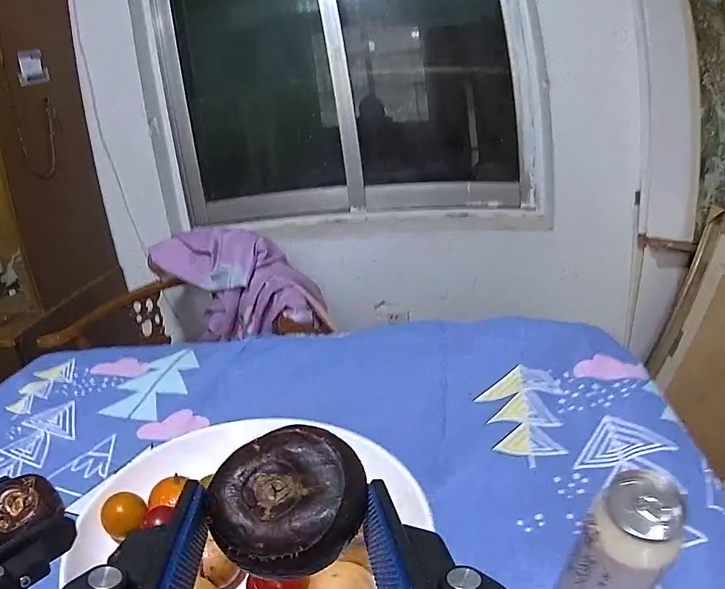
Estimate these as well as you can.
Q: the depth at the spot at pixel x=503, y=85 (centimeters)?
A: 126.3 cm
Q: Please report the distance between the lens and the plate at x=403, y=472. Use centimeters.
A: 30.9 cm
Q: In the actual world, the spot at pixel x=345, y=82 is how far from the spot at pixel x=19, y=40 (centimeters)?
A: 96.4 cm
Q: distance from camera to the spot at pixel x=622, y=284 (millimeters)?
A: 1304 mm
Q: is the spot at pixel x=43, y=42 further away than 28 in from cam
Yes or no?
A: yes
